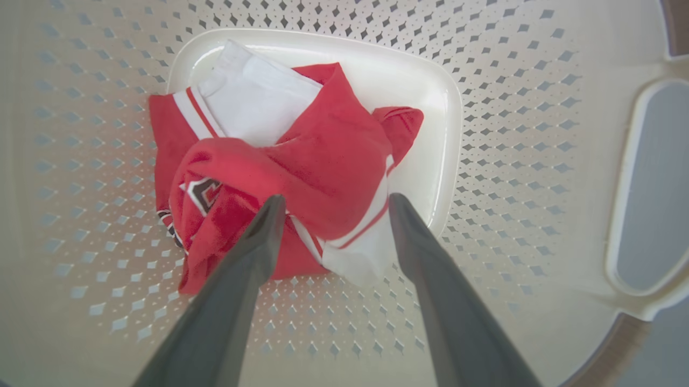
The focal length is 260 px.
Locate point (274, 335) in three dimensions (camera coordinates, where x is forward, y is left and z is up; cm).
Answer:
(15.9, 4.1, -9.0)

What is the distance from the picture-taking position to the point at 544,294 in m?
0.158

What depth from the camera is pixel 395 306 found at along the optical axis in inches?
7.70

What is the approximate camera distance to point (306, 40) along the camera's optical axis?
222 millimetres

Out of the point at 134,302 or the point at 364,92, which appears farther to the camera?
the point at 364,92

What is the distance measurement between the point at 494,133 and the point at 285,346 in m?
0.224

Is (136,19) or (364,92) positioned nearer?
(136,19)

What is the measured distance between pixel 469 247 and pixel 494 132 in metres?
0.101

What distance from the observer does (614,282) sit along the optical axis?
129 mm

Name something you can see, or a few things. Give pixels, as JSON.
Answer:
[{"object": "clothes", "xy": [323, 160]}]

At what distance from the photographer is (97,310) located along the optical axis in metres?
0.129

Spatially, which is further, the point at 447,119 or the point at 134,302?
the point at 447,119

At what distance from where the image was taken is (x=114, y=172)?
0.513 feet

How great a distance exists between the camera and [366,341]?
16.4 cm

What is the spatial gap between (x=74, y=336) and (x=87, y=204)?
2.58 inches

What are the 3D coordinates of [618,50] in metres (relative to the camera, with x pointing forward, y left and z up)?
(0.129, -0.144, 0.071)

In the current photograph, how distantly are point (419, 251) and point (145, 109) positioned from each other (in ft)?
0.634

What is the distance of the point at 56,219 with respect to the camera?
0.399 feet
